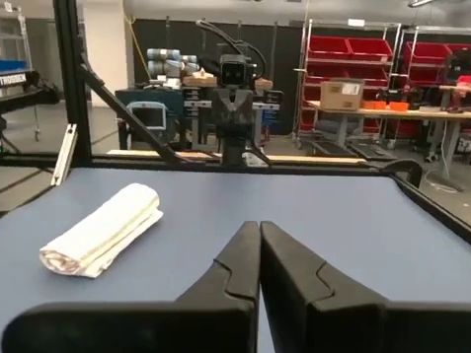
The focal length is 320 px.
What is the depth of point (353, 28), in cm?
361.3
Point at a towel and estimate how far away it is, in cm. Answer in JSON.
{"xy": [81, 252], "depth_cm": 37.8}
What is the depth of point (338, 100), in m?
2.576
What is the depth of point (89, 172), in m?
0.726
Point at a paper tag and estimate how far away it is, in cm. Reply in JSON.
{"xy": [354, 23], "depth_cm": 356.7}
